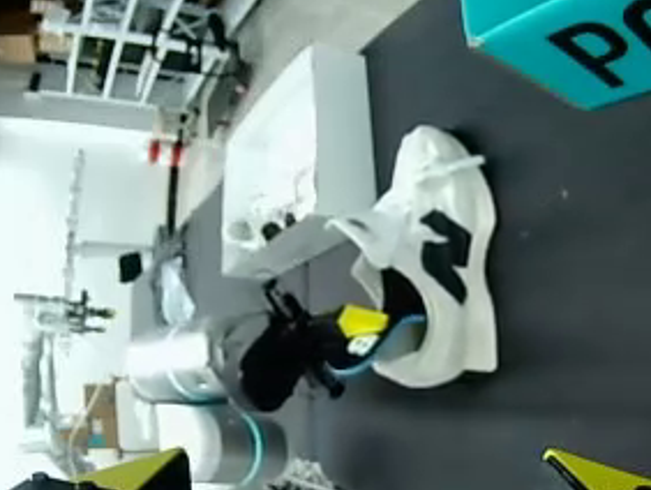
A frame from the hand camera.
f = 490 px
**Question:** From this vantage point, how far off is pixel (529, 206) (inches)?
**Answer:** 17.9 inches

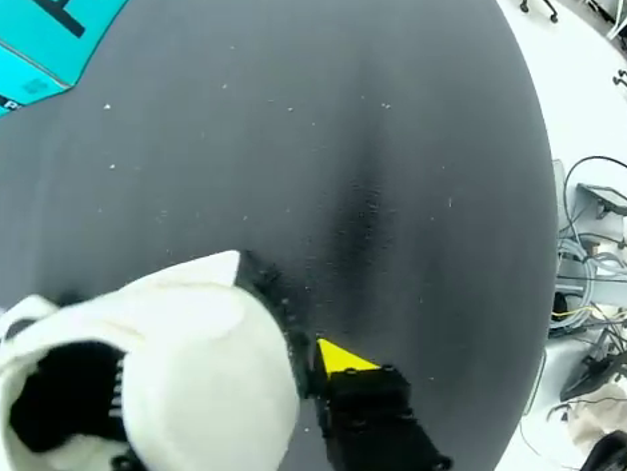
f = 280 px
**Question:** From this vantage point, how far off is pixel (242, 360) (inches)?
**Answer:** 3.1 inches

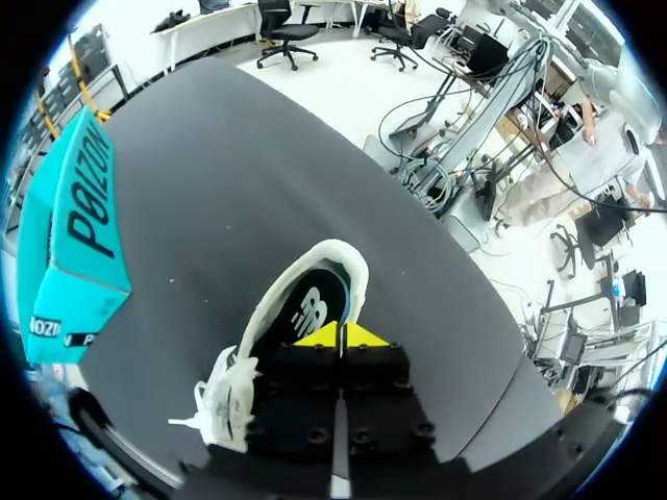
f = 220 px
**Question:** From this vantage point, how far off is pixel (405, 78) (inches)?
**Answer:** 73.4 inches

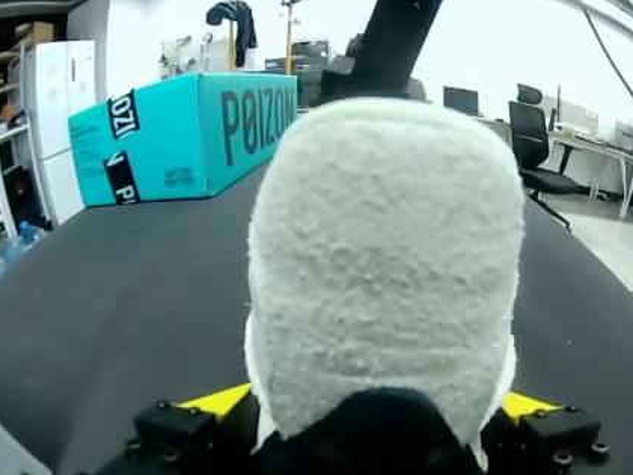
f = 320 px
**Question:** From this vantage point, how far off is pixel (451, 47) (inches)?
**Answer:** 96.4 inches

